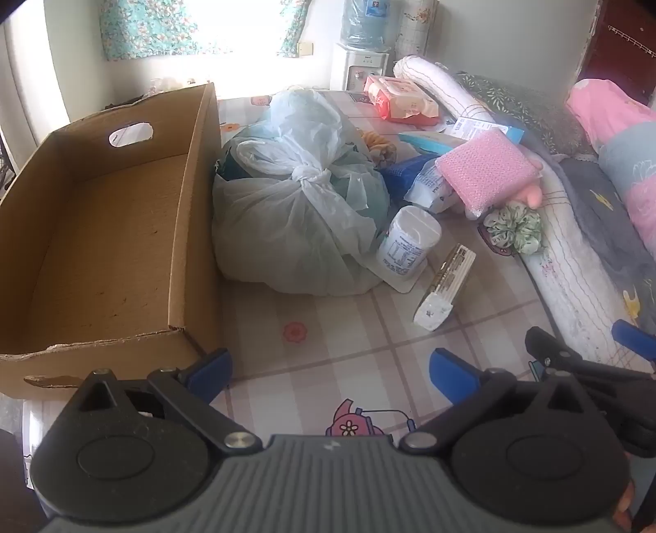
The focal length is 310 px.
Looking through the camera, the point at (310, 50) is about 149 centimeters away.
Of the point at (381, 336) and the point at (408, 35), the one farther from the camera is the point at (408, 35).
The actual distance between the point at (381, 336) and the point at (460, 41) is close to 217 centimeters.
Between the point at (460, 41) and the point at (130, 139), the one lying at greater depth is the point at (460, 41).
